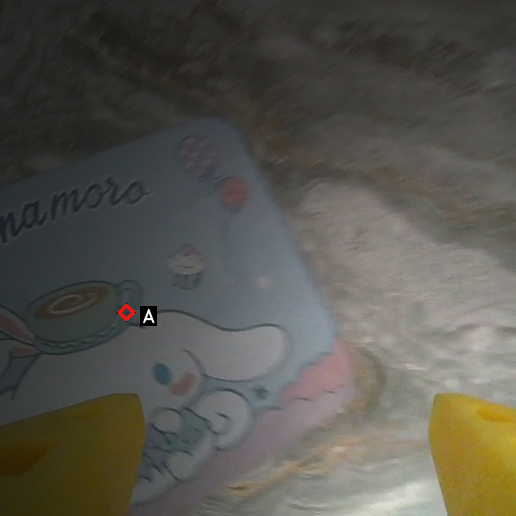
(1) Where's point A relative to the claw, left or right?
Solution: left
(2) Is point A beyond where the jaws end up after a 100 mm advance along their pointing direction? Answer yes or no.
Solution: no
